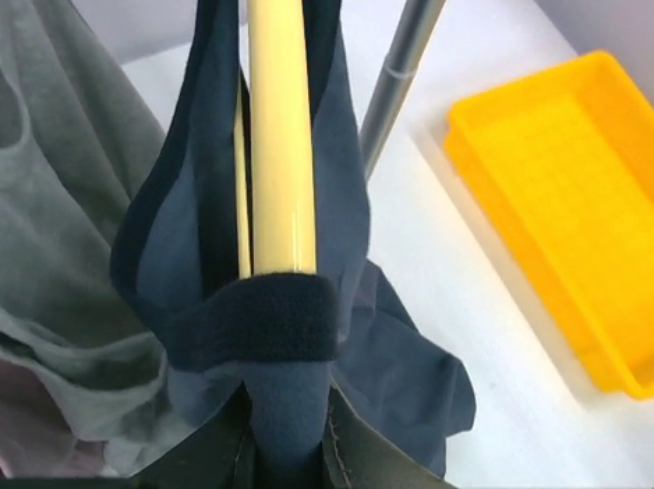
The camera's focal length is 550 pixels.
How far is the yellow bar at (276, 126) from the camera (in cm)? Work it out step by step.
Actual span ≈ 1.1 cm
Endpoints: (252, 127), (310, 126)
Span in the image = sqrt((310 - 252)^2 + (127 - 126)^2) = 58 px
Depth = focal length * actual span / span in the image = 550 * 1.1 / 58 = 10.4 cm
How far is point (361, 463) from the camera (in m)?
0.085
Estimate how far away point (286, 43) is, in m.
0.106
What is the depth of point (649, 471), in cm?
57.2
